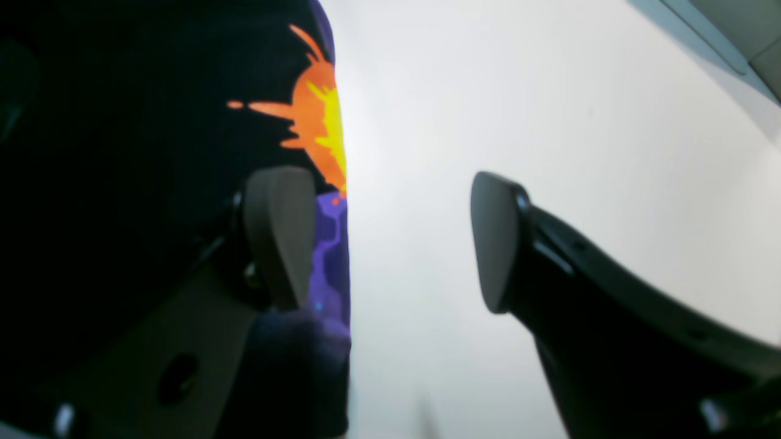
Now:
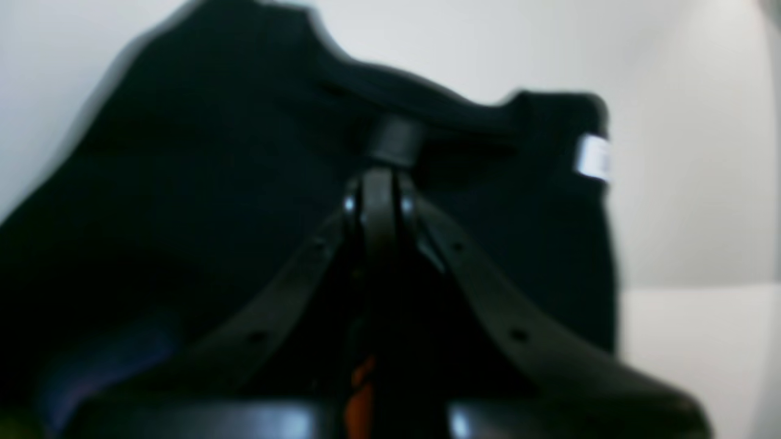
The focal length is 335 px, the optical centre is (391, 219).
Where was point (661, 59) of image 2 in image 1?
[672, 239]
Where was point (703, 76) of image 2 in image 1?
[709, 263]
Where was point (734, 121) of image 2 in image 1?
[731, 313]
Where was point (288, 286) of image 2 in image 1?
on the gripper
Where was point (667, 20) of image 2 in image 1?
[684, 201]
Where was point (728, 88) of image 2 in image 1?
[730, 279]
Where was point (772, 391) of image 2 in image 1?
out of view
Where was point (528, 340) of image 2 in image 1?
on the gripper
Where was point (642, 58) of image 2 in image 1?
[656, 235]
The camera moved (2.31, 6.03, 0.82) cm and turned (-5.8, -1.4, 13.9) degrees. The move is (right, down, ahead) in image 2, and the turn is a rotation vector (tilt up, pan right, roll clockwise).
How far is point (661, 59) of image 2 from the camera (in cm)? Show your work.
In image 1: (672, 239)
Lens distortion: small
Without the rotation = (672, 239) rotated by (5.8, 1.4, -13.9) degrees = (681, 134)
Disparity in y = 134 − 59 = 75 px
Pixels from centre = 134 − 219 = -85 px
Depth = (focal length × move down − pixels from centre × move ahead) ÷ disparity = (335 × 6.03 − (-85) × 0.82) ÷ 75 = (2020.05 − (-69.7)) ÷ 75 = 2089.75 ÷ 75 = 27.9 cm
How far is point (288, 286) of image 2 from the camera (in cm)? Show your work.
In image 1: it moves with the camera, so can't triangulate
Depth ≈ 7.1 cm
